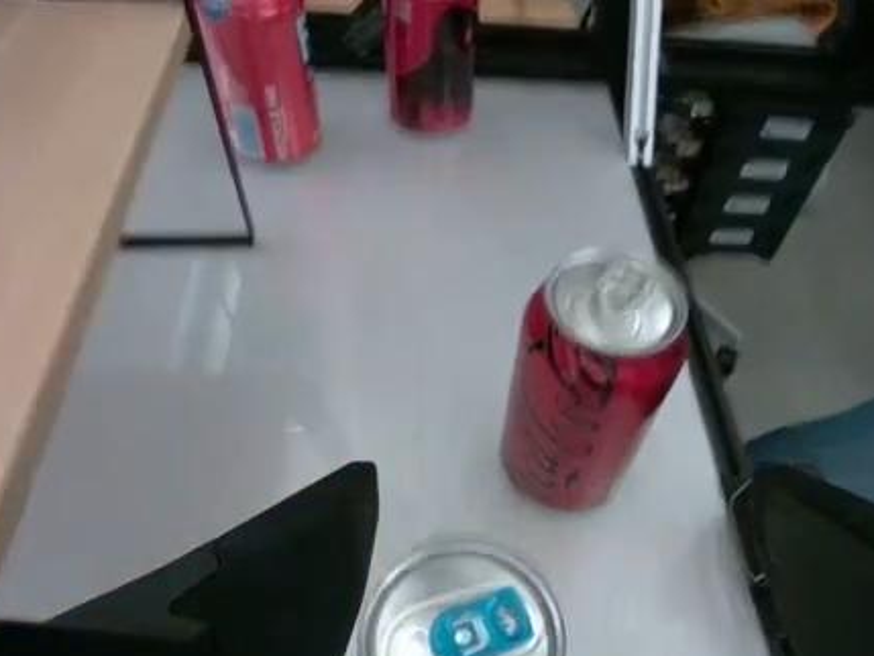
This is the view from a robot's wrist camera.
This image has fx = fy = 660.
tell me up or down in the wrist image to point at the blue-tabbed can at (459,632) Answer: Down.
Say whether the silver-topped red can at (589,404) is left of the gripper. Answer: No.
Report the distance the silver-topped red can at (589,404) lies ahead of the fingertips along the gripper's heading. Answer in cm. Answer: 13.1 centimeters.
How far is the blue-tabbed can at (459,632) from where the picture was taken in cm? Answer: 15.6 centimeters.
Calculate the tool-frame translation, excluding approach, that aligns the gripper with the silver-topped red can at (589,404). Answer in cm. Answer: 2.3 centimeters right, 3.9 centimeters down.
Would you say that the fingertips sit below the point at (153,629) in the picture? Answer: No.
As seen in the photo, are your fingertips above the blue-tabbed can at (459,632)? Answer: Yes.
